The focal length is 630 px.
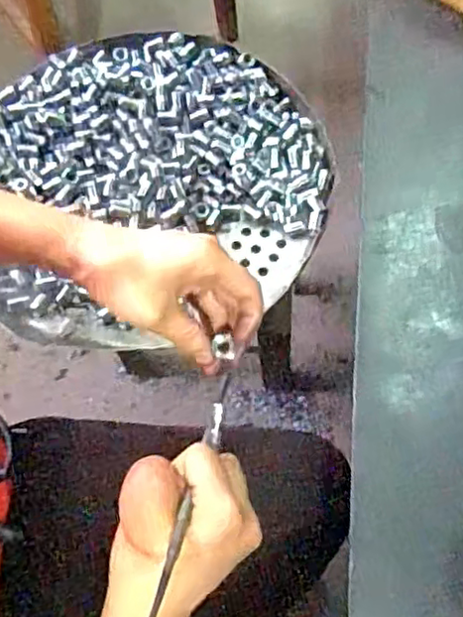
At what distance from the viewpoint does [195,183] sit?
66.4cm

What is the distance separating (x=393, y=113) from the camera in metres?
0.587

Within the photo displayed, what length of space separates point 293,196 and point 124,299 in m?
0.317

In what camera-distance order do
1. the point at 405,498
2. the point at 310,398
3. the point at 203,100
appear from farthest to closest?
the point at 310,398, the point at 203,100, the point at 405,498

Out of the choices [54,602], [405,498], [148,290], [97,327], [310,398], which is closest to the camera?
[405,498]

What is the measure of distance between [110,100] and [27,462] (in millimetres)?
409

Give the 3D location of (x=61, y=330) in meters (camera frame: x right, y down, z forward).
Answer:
(-0.158, 0.021, 0.609)

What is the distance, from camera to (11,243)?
376 mm

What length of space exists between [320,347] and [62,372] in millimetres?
409

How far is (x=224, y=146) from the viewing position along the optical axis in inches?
26.37

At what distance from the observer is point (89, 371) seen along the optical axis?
40.07 inches

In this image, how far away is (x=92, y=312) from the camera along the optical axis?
0.621m

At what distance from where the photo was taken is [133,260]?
0.379 metres

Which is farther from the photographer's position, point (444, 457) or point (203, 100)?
point (203, 100)

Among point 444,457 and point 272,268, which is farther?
point 272,268

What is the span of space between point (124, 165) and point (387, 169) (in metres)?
0.277

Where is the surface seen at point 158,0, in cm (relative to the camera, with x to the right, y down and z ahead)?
(-16.6, -71.1, 149.0)

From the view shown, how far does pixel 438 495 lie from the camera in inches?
13.20

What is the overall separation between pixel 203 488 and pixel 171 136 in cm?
44.3

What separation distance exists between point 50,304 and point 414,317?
1.233ft

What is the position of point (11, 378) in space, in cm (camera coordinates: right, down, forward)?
(-34.1, 10.9, 101.5)

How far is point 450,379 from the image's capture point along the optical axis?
0.356 m

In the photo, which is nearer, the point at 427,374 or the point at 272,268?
the point at 427,374
